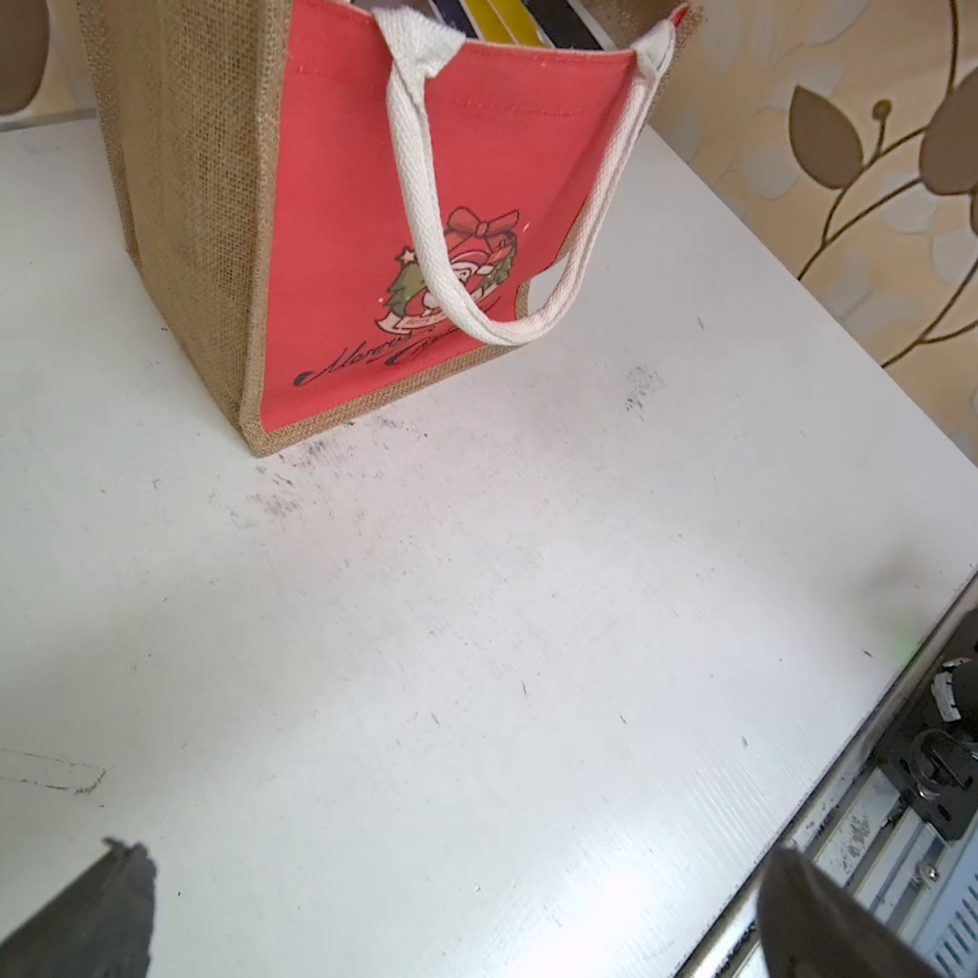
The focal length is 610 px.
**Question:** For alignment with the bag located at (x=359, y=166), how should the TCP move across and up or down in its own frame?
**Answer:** Left 4.4 cm and up 10.3 cm.

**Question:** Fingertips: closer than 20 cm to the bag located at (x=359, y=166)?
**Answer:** Nope.

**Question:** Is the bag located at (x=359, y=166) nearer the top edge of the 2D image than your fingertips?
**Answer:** Yep.

